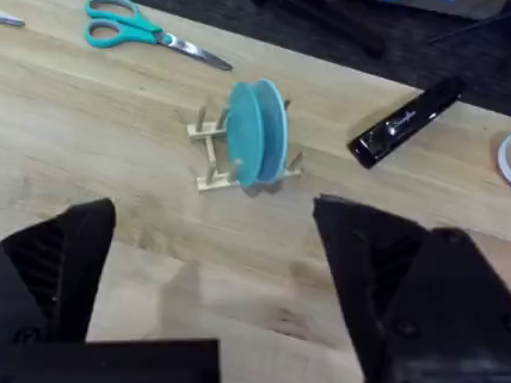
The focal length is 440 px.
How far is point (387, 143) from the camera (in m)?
0.512
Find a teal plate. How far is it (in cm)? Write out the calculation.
Position in the image: (245, 118)
Edge pixels: (245, 84), (245, 186)
Apparent size = 186 - 84 = 102 px
Physical size ≈ 10.8 cm
Distance = focal length × physical size / apparent size = 440 × 10.8 / 102 = 46.6 cm
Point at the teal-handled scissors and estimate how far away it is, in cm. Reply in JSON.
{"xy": [133, 28], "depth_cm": 57.2}
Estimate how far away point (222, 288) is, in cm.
48.7
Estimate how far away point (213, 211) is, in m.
0.515
